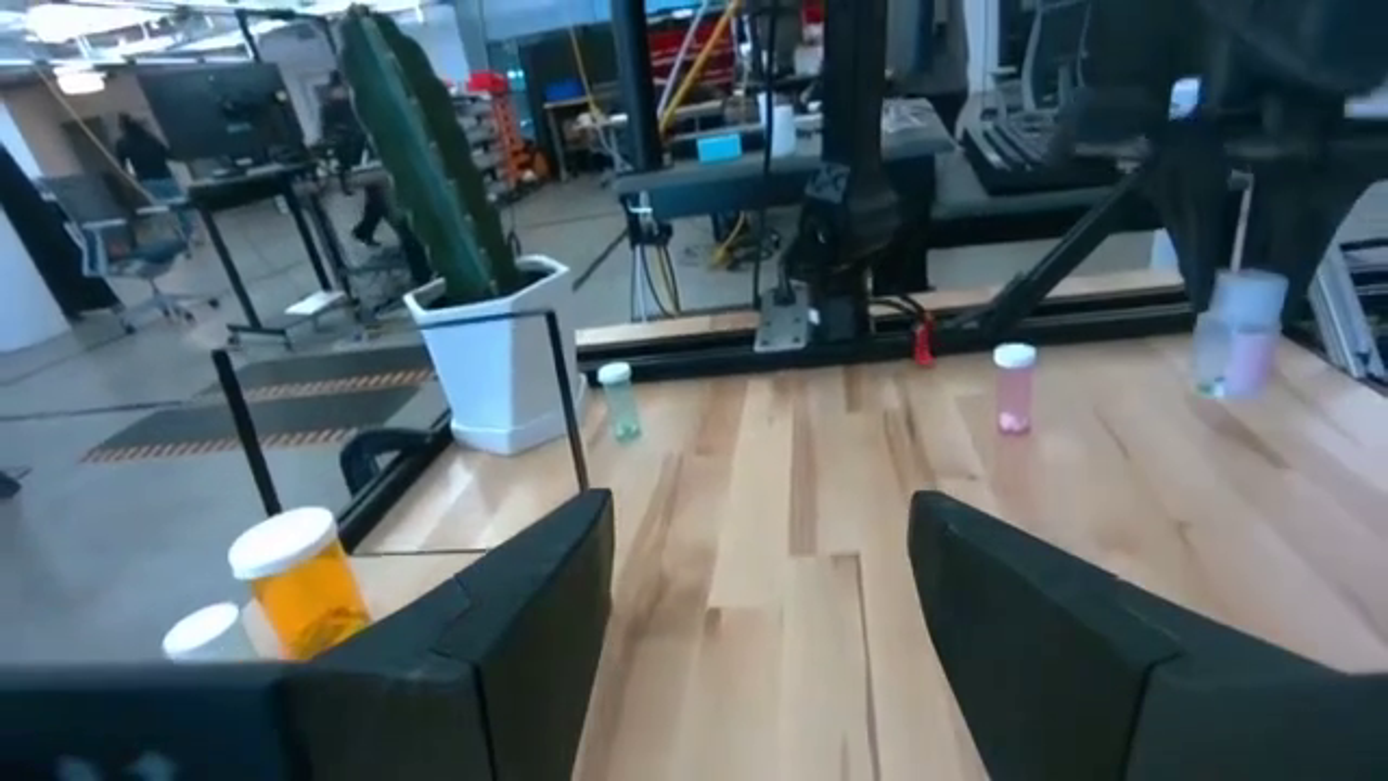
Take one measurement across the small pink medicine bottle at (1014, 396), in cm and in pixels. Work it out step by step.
True span ≈ 6.5 cm
Endpoints: (1014, 343), (1014, 432)
Span in pixels = 432 − 343 = 89 px
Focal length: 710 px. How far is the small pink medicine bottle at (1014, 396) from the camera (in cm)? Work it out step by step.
Distance from the camera = focal length × true span / span in pixels = 710 × 6.5 / 89 = 51.9 cm
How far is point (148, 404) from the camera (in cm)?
320.4
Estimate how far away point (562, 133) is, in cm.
431.9
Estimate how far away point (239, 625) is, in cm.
28.3
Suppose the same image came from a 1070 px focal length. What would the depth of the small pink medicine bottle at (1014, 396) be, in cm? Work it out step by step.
Distance from the camera = focal length × true span / span in pixels = 1070 × 6.5 / 89 = 78.1 cm
